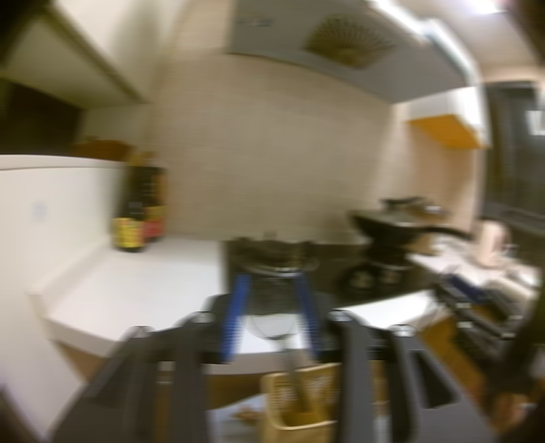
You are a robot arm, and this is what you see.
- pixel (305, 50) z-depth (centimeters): 60.5
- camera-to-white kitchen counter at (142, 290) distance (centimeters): 34.1
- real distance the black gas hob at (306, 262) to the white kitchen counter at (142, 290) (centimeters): 42.2
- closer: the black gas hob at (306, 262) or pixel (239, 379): pixel (239, 379)
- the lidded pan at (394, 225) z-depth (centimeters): 54.9
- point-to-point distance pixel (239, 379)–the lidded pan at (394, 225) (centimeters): 56.0
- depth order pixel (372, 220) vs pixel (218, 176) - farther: pixel (218, 176)
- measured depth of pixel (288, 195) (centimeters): 82.8
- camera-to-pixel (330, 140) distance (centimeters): 81.8
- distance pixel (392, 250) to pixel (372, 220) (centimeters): 16.8
